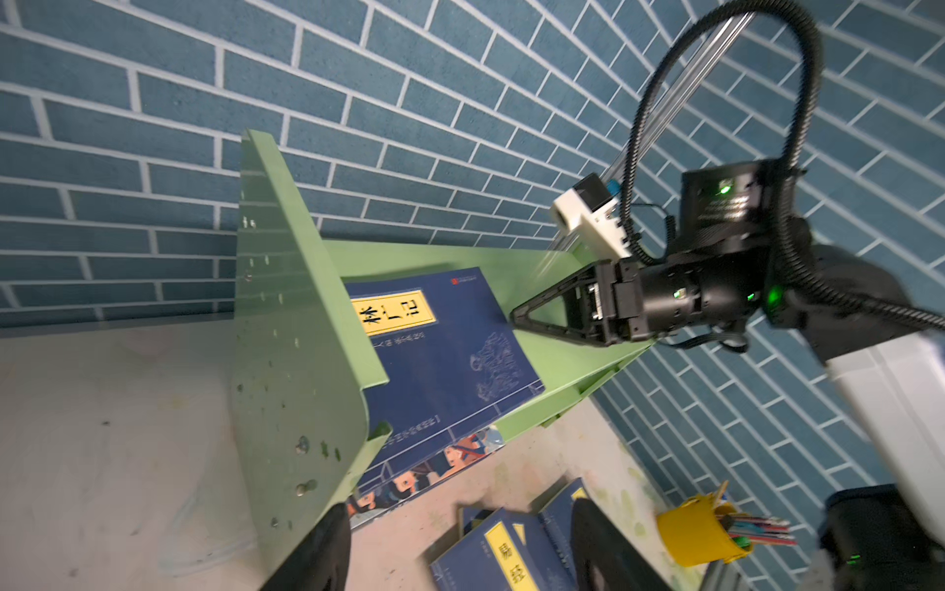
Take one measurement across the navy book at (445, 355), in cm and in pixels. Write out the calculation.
Actual size: about 20.3 cm
Edge pixels: (440, 273), (452, 470)
Size in pixels = sqrt((452 - 440)^2 + (470 - 273)^2) = 197 px
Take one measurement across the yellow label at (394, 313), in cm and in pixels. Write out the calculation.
Actual size: about 2.9 cm
Edge pixels: (390, 294), (398, 330)
Size in pixels = sqrt((398 - 390)^2 + (330 - 294)^2) = 37 px
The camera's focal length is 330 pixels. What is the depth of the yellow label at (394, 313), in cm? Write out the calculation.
Depth = focal length * actual size / size in pixels = 330 * 2.9 / 37 = 25.9 cm
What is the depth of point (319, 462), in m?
0.17
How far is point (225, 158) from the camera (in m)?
0.38
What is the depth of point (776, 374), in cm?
62.2
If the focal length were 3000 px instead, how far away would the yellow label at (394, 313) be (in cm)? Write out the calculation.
Depth = focal length * actual size / size in pixels = 3000 * 2.9 / 37 = 235.1 cm
